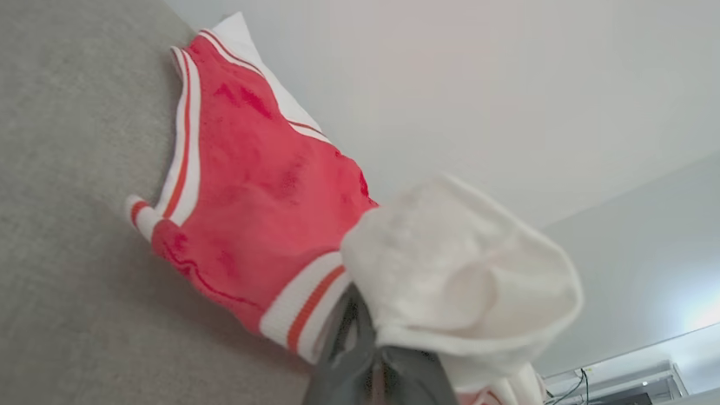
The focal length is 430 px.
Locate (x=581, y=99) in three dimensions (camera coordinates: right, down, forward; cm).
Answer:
(30.0, -14.0, 57.5)

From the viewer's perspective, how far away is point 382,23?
47.5cm

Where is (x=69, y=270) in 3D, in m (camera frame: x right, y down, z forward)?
(-0.106, 0.025, 0.157)

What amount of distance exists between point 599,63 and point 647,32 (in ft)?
0.197

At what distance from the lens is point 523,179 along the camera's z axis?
26.66 inches

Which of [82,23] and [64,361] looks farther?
[82,23]

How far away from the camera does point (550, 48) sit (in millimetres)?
516

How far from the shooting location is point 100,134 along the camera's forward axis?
197 mm

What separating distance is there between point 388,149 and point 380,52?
147 millimetres

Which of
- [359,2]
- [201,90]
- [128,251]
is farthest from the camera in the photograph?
[359,2]

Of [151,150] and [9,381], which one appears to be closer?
[9,381]

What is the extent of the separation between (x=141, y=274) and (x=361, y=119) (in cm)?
41.9

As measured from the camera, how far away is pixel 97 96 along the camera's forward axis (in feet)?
0.680

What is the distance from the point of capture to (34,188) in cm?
16.2

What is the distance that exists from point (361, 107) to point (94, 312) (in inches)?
17.24

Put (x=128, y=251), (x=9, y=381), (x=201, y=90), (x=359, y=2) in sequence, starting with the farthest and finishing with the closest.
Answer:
(x=359, y=2) > (x=201, y=90) > (x=128, y=251) > (x=9, y=381)

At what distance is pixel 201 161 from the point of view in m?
0.242

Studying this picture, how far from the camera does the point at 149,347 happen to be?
0.167 metres

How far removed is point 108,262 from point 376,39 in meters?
0.395

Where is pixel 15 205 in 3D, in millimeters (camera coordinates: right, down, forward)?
(-123, 1, 154)

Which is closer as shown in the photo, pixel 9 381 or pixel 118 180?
pixel 9 381

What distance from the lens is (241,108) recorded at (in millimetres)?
303

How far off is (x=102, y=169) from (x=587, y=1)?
51.0cm
